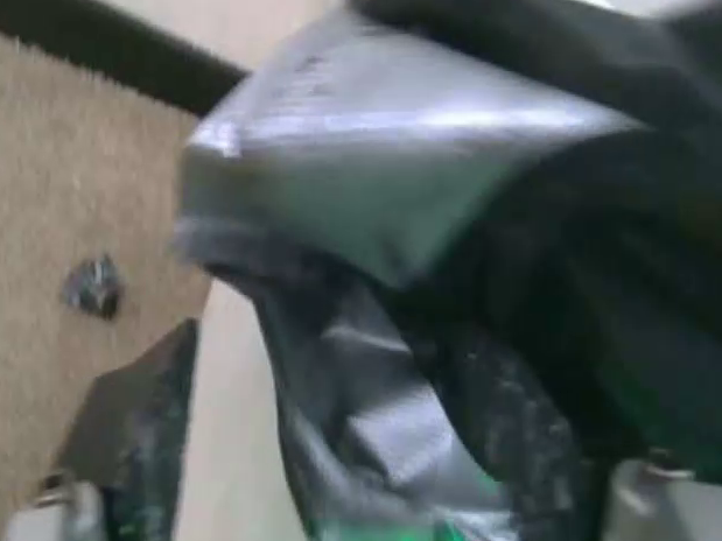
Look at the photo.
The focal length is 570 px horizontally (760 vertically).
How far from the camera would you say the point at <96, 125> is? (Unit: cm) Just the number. 46.7
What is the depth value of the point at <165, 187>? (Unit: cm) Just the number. 47.9
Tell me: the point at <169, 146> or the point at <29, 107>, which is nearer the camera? point at <29, 107>
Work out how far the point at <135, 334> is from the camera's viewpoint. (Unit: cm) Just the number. 39.1
